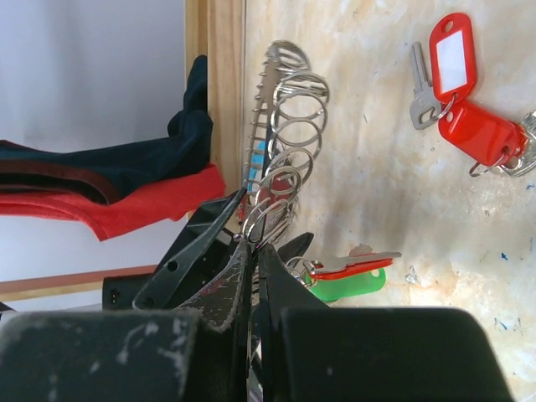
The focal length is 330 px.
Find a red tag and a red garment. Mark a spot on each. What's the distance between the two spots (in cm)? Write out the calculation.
Red tag: at (453, 56), depth: about 17.2 cm
Red garment: at (157, 201), depth: about 44.7 cm
Gap in the image plane: about 26.0 cm
Depth gap = 44.7 - 17.2 = 27.5 cm
Straight-line distance = sqrt(gap in the image plane^2 + depth gap^2) = sqrt(26.0^2 + 27.5^2) = 37.8 cm
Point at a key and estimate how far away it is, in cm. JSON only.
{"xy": [425, 106], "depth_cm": 19.3}
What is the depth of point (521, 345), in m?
0.152
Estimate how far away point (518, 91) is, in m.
0.148
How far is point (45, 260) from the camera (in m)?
0.783
